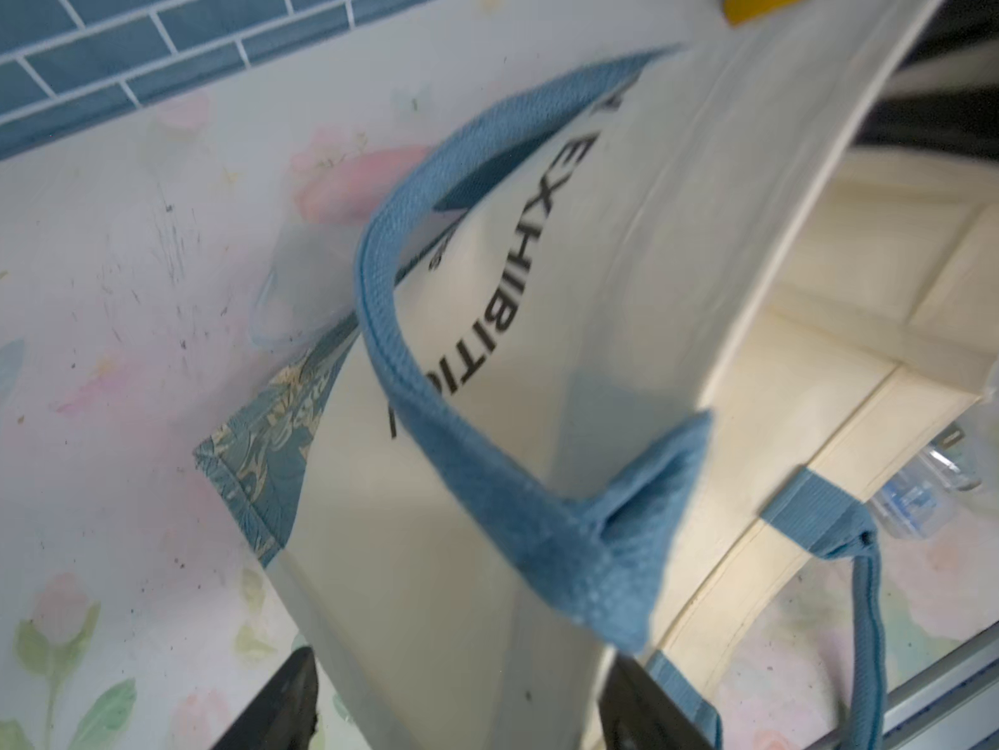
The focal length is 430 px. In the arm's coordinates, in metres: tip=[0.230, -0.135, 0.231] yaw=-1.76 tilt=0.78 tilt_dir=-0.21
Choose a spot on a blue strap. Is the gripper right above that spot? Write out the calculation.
Blue strap: at (819, 516)
Going straight down, the gripper lands at: (453, 579)
Gap right in the image ≈ 0.218 m
Gap up in the image ≈ 0.037 m
Image right, in the arm's axes = (cos(yaw), sin(yaw)) = (cos(-1.76), sin(-1.76)) = (-0.188, -0.982)
Image up, in the arm's axes = (-sin(yaw), cos(yaw)) = (0.982, -0.188)
Move = gap right · image right + gap up · image up = 0.218 · (-0.188, -0.982) + 0.037 · (0.982, -0.188) = (-0.005, -0.221) m
New position = tip + move = (0.230, -0.135) + (-0.005, -0.221) = (0.225, -0.356) m
Distance to move = √((-0.005)² + (-0.221)²) = 0.221 m
Lined up (within 0.02 m)? 0.221 ≥ 0.02, so no
